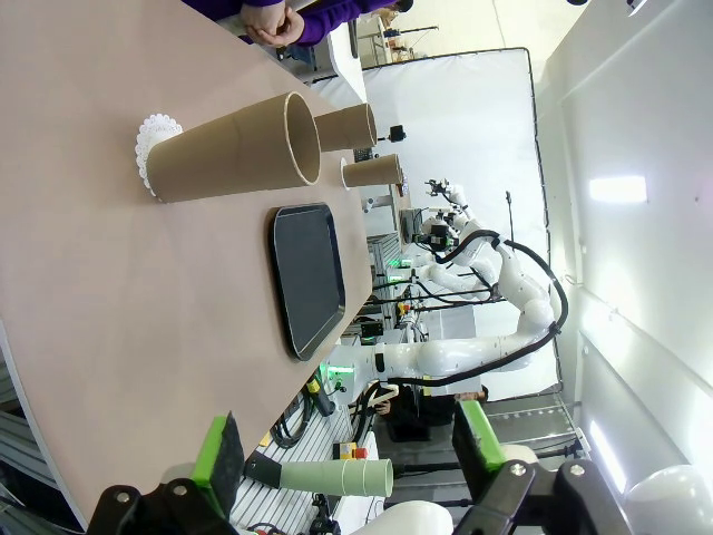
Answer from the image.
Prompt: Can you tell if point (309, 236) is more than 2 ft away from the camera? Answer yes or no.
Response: Yes

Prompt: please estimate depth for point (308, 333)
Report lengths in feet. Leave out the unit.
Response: 2.5

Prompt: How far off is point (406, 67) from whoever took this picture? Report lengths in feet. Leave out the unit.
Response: 11.9

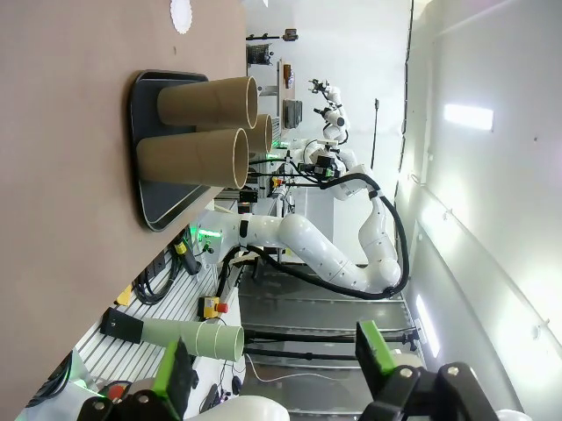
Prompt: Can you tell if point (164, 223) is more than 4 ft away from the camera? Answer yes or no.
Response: No

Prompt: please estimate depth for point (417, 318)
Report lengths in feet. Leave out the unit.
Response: 11.3

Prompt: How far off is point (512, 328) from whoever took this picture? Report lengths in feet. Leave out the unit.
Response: 6.0

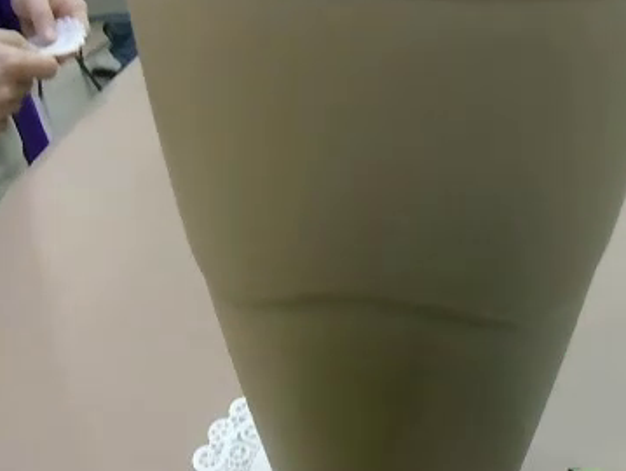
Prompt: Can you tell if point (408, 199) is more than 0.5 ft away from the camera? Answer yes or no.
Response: No

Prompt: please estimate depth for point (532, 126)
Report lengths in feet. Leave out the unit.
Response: 0.2

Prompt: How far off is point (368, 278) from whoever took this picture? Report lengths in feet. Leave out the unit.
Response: 0.3

